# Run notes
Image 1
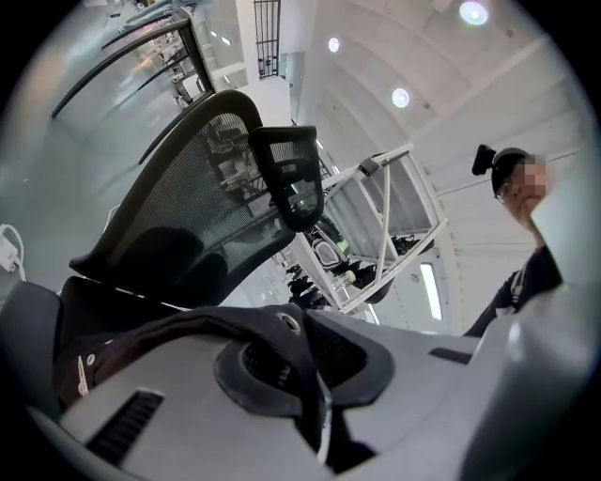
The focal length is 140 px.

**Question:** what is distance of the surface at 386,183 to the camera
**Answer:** Roughly 0.700 metres from the viewpoint.

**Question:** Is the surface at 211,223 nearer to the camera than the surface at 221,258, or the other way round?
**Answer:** The surface at 211,223 sits closer.

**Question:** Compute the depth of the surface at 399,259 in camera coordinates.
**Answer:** That's 0.721 metres.

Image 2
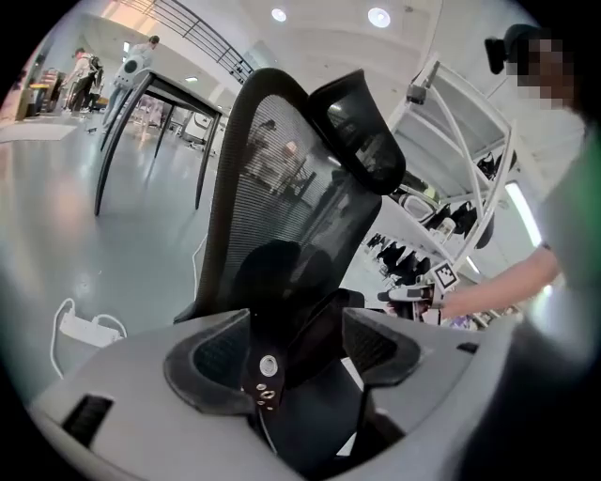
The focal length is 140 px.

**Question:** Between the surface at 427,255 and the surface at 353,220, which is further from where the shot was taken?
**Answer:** The more distant is the surface at 427,255.

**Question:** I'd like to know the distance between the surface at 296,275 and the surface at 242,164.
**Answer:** About 0.274 metres apart.

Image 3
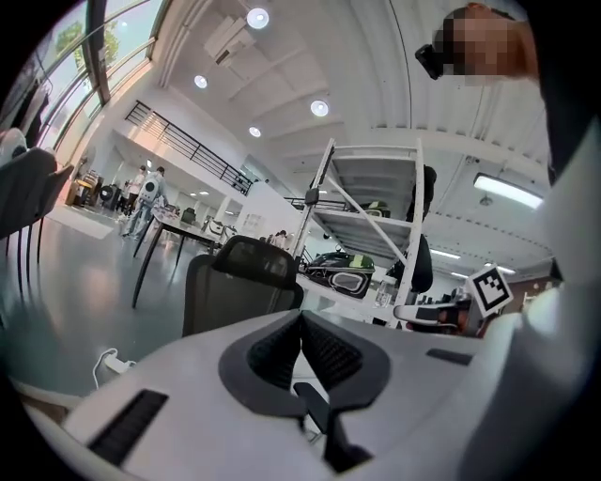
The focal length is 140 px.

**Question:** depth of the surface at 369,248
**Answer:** It's 1.304 metres away.

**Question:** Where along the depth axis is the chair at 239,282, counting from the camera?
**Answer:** Depth: 0.584 metres.

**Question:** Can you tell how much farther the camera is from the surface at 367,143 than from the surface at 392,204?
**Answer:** I'd say 0.399 metres.

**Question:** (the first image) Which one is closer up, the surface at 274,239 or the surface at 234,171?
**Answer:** The surface at 234,171 is in front.

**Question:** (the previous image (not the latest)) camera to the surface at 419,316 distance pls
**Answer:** The camera is 0.280 metres from the surface at 419,316.

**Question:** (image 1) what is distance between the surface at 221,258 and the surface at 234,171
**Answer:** Around 0.259 metres, point to point.

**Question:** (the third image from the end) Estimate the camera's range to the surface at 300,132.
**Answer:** Its depth is about 0.272 metres.

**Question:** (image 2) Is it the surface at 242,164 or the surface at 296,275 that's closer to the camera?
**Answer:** Should be the surface at 242,164.

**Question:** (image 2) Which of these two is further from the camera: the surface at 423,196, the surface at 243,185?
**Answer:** The surface at 423,196 is farther.

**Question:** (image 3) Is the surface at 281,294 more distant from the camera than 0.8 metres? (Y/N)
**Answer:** N

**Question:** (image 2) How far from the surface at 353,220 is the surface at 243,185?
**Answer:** Straight line: 0.348 metres.

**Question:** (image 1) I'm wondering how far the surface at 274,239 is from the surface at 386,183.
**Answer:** It's about 0.684 metres.

